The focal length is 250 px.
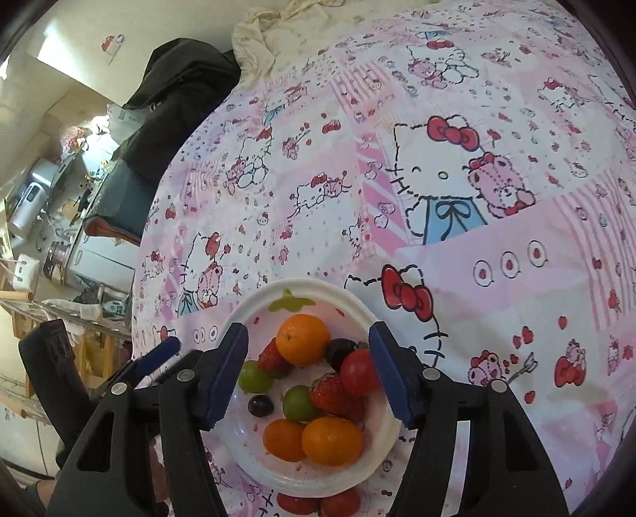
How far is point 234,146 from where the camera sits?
41.6 cm

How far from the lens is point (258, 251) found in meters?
0.272

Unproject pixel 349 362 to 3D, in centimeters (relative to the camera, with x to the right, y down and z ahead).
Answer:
(2.8, 6.6, 15.5)

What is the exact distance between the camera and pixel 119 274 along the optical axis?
6.431 ft

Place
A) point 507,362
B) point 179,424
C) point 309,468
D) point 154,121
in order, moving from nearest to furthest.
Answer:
1. point 179,424
2. point 507,362
3. point 309,468
4. point 154,121

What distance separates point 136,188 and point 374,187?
1.786 ft

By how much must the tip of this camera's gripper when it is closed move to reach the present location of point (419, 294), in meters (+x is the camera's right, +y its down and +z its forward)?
(0.075, -0.016, 0.025)

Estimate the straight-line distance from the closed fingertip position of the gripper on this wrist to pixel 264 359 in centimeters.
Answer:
9.8

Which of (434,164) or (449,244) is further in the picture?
(434,164)

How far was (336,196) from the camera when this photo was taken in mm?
236

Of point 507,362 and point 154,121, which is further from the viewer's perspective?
point 154,121

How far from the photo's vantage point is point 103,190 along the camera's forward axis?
39.9 cm

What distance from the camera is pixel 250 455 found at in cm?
18.1

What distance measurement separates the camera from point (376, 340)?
0.102m

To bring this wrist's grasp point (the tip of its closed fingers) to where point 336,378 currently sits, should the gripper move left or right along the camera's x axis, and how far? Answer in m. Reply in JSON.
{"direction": "right", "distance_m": 0.020}

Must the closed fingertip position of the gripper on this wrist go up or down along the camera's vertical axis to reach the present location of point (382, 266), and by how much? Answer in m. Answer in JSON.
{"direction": "up", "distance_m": 0.035}

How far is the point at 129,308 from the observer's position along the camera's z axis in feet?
4.772

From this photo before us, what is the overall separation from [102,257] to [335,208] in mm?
2625

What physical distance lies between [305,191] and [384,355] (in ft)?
0.708

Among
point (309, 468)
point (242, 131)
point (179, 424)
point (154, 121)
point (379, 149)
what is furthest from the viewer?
point (154, 121)

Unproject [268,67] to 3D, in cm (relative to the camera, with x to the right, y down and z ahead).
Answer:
(-14.1, -69.6, 65.3)

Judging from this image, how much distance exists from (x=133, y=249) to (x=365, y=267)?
2.775 metres

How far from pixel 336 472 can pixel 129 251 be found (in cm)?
277.7

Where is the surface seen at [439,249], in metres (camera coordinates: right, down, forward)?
(0.093, -0.011, 0.155)

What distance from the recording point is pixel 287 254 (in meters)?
0.242

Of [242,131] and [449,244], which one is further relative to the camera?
[242,131]

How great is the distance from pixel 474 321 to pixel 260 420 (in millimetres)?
214
